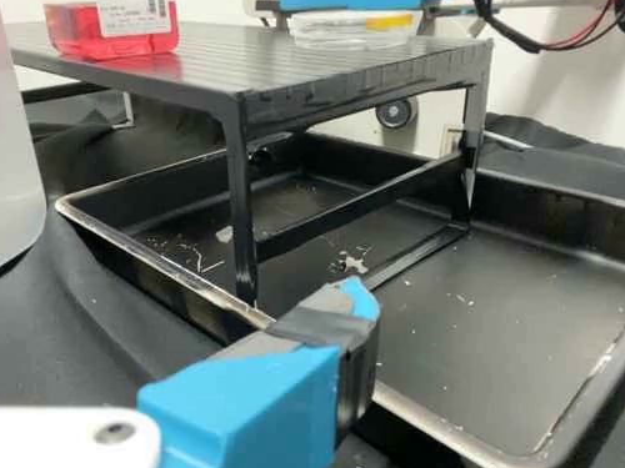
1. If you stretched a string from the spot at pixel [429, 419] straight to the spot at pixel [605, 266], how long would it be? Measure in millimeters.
Looks like 265 mm.
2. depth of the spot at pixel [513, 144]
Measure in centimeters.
Estimated at 68.1 cm.
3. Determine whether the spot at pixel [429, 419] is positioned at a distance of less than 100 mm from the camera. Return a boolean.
false
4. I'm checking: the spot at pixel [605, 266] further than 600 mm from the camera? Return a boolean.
false
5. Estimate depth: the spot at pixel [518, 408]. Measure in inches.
The depth is 11.5 in.
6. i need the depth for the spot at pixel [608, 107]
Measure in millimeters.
Roughly 684 mm from the viewpoint.
